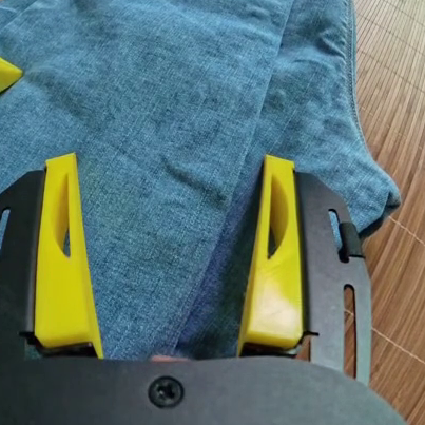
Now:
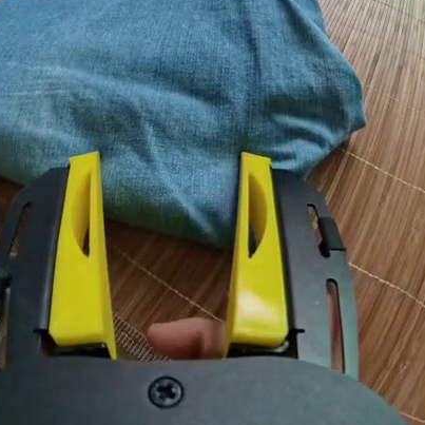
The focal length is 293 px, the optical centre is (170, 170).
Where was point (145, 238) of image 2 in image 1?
hidden
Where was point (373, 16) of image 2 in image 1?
[414, 108]
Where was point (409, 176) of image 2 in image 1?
[411, 336]
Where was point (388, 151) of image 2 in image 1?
[398, 306]
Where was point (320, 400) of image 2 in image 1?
on the gripper
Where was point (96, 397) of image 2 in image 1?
on the gripper
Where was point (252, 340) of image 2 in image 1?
on the gripper
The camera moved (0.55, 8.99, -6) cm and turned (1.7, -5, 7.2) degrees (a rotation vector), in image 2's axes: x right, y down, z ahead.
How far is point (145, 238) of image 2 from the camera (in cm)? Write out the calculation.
Match in image 1: hidden, so can't triangulate
Estimated depth ≈ 20.3 cm
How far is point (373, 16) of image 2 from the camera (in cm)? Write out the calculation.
Match in image 1: (414, 108)
Lens distortion: too large to triangulate
Estimated depth ≈ 24.8 cm
